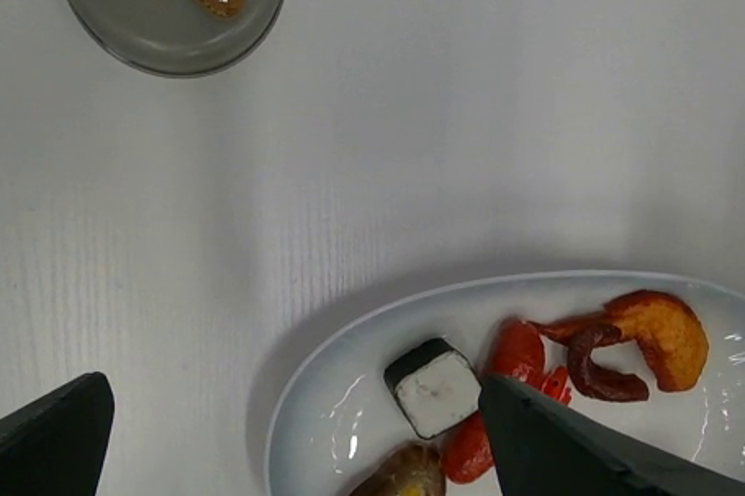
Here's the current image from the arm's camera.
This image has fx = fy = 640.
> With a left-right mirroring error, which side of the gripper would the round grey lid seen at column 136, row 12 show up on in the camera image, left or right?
right
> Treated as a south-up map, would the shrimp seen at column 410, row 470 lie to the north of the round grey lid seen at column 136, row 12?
yes
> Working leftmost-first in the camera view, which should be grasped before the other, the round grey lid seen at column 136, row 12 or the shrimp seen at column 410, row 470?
the round grey lid
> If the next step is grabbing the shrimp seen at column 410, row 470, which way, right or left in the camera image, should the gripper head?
right
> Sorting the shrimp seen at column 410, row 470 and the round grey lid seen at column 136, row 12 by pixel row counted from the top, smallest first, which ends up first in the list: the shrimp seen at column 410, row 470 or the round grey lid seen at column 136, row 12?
the round grey lid
